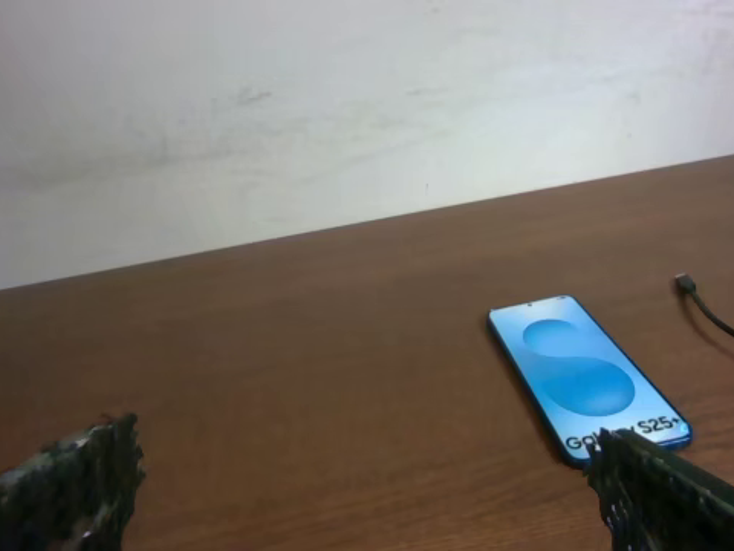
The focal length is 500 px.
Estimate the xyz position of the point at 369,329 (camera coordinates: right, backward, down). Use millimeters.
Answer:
(2, -430, 47)

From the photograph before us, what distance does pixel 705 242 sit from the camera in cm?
46.9

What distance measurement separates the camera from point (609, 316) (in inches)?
15.52

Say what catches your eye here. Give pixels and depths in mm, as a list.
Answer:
- pale wall [343, 106]: 563 mm

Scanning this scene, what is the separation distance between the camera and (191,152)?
0.57 m

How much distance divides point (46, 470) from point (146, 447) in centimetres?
30.7

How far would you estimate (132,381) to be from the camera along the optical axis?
417 mm

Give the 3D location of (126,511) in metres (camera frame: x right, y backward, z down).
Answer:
(-0.047, -0.096, 0.046)

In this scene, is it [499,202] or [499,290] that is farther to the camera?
[499,202]

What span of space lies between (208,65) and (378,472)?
0.45m

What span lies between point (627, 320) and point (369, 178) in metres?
0.34

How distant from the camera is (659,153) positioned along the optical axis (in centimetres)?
63.8

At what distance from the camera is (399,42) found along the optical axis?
1.767 ft

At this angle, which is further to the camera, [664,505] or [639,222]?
[639,222]

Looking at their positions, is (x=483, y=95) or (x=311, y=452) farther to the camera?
(x=483, y=95)

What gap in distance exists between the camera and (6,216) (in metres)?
0.58

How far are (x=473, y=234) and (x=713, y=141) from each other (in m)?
0.37

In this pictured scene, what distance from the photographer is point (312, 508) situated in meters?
0.28
